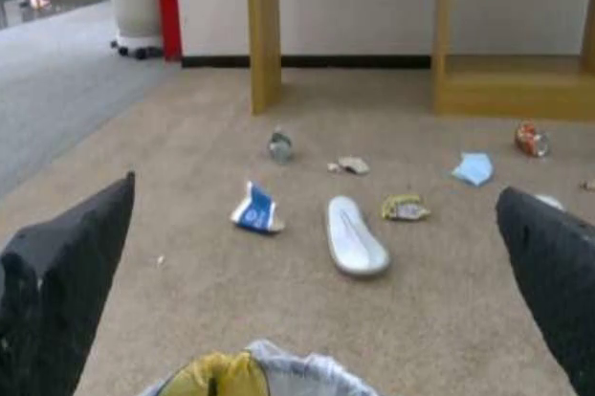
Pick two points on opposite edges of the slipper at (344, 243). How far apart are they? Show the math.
Actual span ≈ 9.5 cm
Edge pixels: (331, 252), (367, 229)
Span in pixels = sqrt((367 - 331)^2 + (252 - 229)^2) = 43 px
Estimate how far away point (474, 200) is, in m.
1.148
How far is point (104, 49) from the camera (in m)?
2.967
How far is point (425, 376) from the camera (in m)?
0.720
